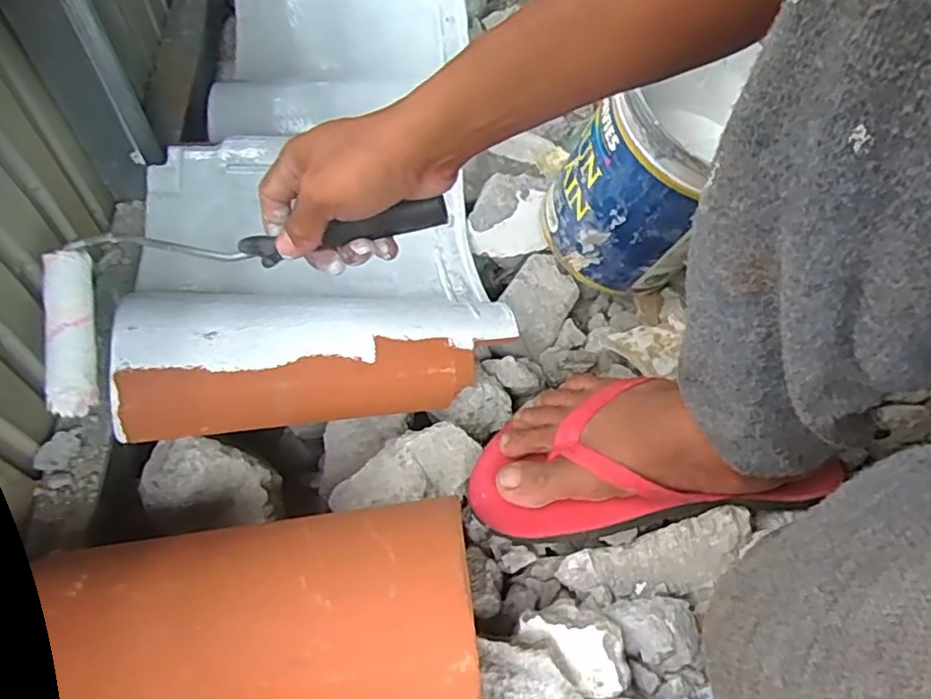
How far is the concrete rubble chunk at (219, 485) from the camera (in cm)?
50.0
